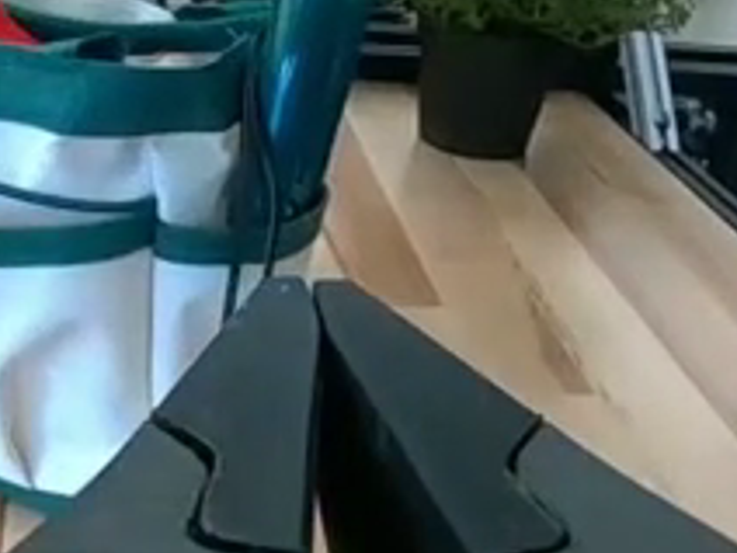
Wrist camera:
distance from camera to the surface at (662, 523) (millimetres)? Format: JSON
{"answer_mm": 67}
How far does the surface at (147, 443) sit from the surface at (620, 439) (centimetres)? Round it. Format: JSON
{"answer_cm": 39}
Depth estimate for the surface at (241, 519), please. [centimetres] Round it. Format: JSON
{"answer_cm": 6}
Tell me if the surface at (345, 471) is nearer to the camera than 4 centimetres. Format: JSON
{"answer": false}
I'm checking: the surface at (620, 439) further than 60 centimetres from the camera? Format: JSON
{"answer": false}
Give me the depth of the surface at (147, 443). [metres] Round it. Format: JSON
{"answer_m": 0.07}
